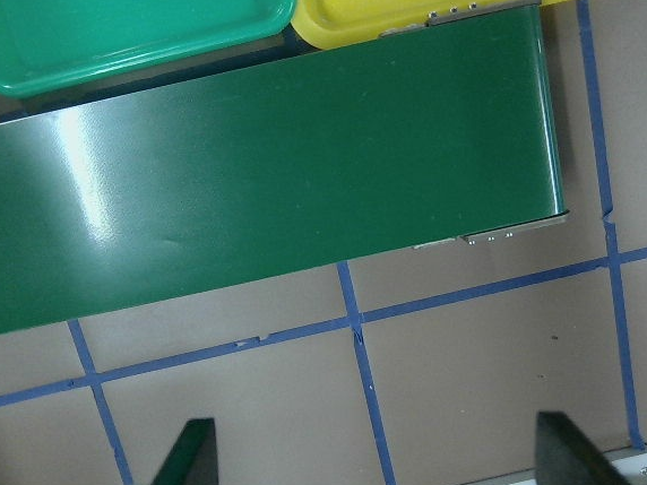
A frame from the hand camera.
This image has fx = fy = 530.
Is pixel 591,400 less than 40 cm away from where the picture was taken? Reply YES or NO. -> NO.
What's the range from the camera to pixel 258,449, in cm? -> Pixel 258,449 sits about 50.4 cm away.
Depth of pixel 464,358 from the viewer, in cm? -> Depth: 48.5 cm.
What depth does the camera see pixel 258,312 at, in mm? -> 475 mm from the camera.
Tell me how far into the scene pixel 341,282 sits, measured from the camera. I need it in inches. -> I'd estimate 18.5 in.
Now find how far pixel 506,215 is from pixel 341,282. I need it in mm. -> I get 157 mm.
